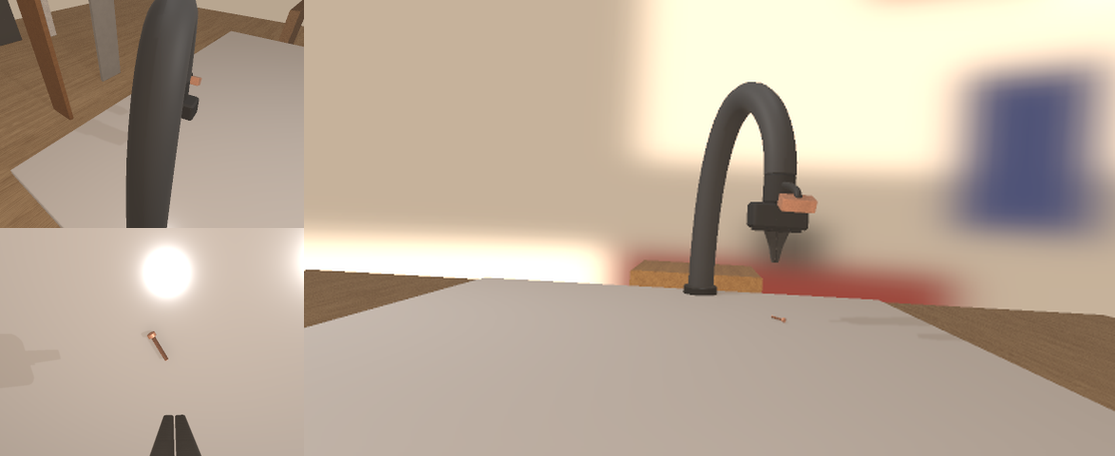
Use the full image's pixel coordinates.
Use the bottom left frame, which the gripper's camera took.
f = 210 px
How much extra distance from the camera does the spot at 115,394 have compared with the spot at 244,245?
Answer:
7.6 cm
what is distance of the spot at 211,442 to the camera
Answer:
29.1 cm
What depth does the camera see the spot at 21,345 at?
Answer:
25.4 cm
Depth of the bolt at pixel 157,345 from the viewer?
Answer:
23.4 cm
